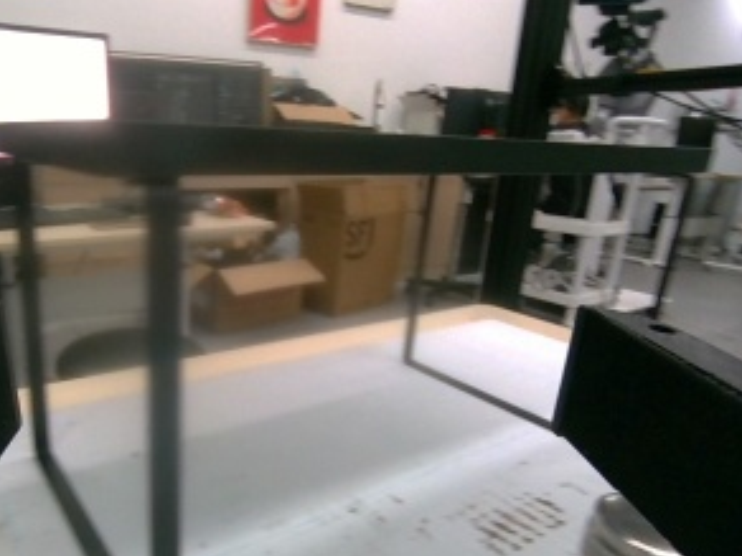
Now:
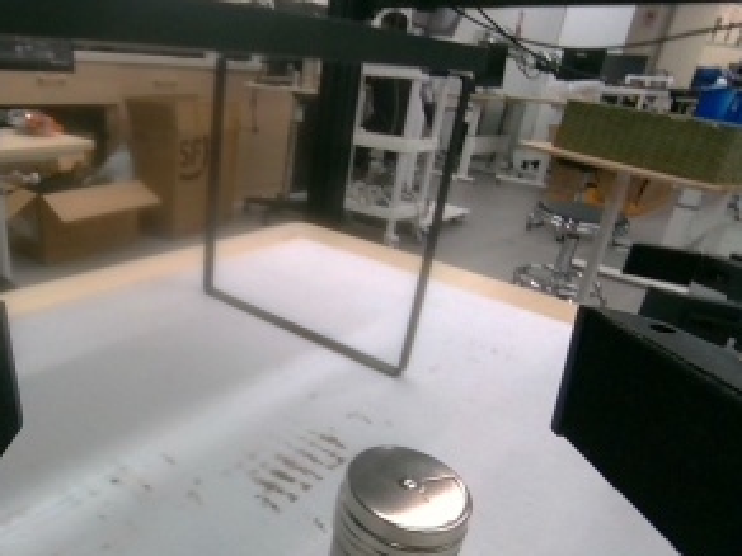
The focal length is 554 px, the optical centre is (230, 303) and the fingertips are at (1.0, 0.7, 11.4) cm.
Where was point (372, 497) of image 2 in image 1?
[625, 528]
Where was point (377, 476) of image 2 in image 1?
[626, 513]
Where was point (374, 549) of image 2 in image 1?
out of view
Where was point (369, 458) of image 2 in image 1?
[614, 501]
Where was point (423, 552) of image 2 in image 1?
out of view
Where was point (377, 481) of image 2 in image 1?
[626, 517]
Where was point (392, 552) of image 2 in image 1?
out of view
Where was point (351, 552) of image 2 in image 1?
out of view
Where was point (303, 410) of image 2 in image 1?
[516, 474]
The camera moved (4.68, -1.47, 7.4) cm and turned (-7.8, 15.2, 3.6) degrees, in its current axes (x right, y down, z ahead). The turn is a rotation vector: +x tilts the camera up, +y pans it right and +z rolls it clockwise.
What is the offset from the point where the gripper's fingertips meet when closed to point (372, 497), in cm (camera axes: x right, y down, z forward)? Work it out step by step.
Match in image 1: (625, 528)
Lens distortion: small
With the camera's turn undone = (625, 528) rotated by (7.8, -15.2, -3.6) degrees = (433, 404)
Parallax in y = 404 − 497 = -93 px
Pixels from centre = 404 − 303 = 101 px
Depth = (focal length × move down − pixels from centre × move ahead) / parallax = (554 × (-1.47) − 101 × 7.4) / (-93) = (-814.38 − 747.4) / (-93) = -1561.78 / (-93) = 16.8 cm
Right of the camera = (x − centre x) × depth / focal length = (372 − 230) × 16.8 / 554 = 4.3 cm
Down from the camera = (y − centre y) × depth / focal length = (497 − 303) × 16.8 / 554 = 5.9 cm
From the fingertips = (right, down, depth) − fingertips = (4.3, 5.9, 16.8) − (1.0, 0.7, 11.4) = (3.3, 5.2, 5.4) cm
Is that point where the fingertips would close? no
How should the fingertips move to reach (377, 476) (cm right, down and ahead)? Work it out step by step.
Match in image 1: (626, 513)
Lens distortion: small
With the camera's turn undone = (626, 513) rotated by (7.8, -15.2, -3.6) degrees = (434, 392)
Parallax in y = 392 − 476 = -84 px
Pixels from centre = 392 − 303 = 89 px
Depth = (focal length × move down − pixels from centre × move ahead) / parallax = (554 × (-1.47) − 89 × 7.4) / (-84) = (-814.38 − 658.6) / (-84) = -1472.98 / (-84) = 17.5 cm
Right of the camera = (x − centre x) × depth / focal length = (377 − 230) × 17.5 / 554 = 4.6 cm
Down from the camera = (y − centre y) × depth / focal length = (476 − 303) × 17.5 / 554 = 5.5 cm
From the fingertips = (right, down, depth) − fingertips = (4.6, 5.5, 17.5) − (1.0, 0.7, 11.4) = (3.6, 4.8, 6.1) cm
Is that point where the fingertips would close? no
